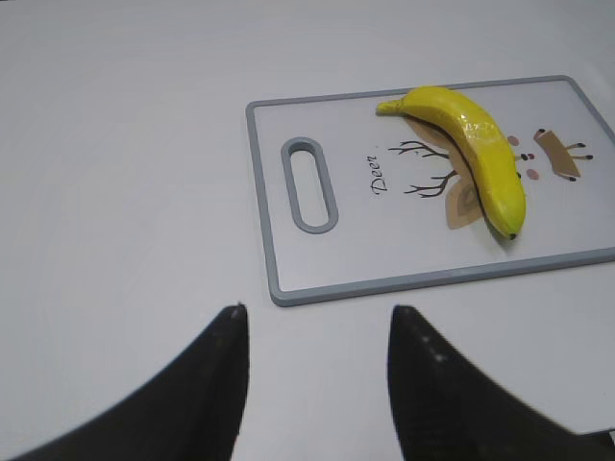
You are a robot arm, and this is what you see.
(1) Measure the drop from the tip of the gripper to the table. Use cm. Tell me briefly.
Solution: The drop is 22.6 centimeters.
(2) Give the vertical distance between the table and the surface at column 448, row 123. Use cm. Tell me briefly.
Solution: Its height is 2.7 centimeters.
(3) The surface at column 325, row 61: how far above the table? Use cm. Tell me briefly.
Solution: It's 0.0 centimeters up.
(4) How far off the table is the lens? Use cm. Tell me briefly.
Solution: It's 34.3 centimeters up.
